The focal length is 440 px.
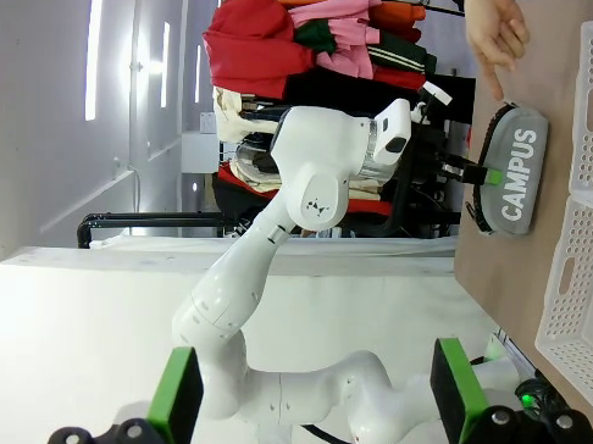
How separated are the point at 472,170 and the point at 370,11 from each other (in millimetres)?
1277

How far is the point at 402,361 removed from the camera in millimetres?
2057

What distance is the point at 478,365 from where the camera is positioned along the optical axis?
910mm

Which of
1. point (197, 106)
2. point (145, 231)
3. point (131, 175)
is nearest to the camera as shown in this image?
point (145, 231)

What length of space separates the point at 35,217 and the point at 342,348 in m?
1.723

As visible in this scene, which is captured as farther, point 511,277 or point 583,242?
point 511,277

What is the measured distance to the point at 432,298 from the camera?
1.971 meters

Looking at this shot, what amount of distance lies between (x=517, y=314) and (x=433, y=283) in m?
1.286

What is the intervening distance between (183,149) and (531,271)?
506.5cm

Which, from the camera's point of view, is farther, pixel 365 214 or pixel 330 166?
pixel 365 214

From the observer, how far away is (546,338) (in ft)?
1.695

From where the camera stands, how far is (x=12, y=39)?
1704mm

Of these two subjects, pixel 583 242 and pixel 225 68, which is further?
pixel 225 68

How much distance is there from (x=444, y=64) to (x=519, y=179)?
2400 millimetres

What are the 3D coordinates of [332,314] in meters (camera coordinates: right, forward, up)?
(0.160, 1.945, -0.411)

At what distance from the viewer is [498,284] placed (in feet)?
2.515

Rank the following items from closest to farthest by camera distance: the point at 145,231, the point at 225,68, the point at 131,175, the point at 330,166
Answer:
the point at 330,166
the point at 225,68
the point at 145,231
the point at 131,175

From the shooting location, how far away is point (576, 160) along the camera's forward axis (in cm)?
45.4

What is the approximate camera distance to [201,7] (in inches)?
207.44

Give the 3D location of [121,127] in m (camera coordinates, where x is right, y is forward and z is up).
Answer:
(-1.403, 3.313, 0.756)

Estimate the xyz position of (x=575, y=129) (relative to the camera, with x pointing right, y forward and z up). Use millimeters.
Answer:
(332, 449, 111)

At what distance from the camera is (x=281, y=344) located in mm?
1965

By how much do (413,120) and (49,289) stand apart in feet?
5.902
